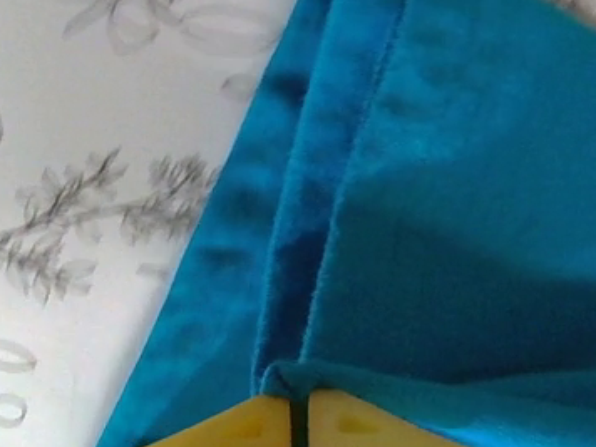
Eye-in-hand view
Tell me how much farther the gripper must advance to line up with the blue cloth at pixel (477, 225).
It's 6 cm.

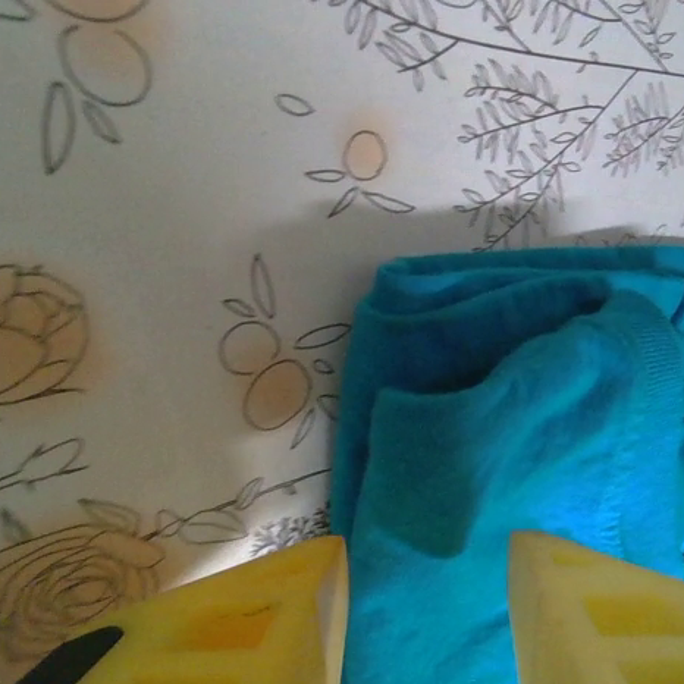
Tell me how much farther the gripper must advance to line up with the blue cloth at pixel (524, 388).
It's 2 cm.

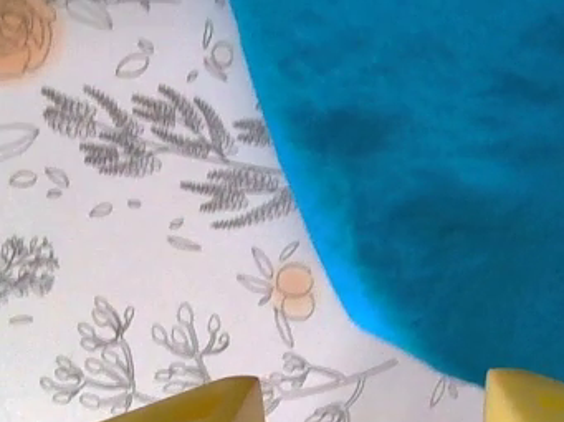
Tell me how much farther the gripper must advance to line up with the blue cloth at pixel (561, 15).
It's 7 cm.

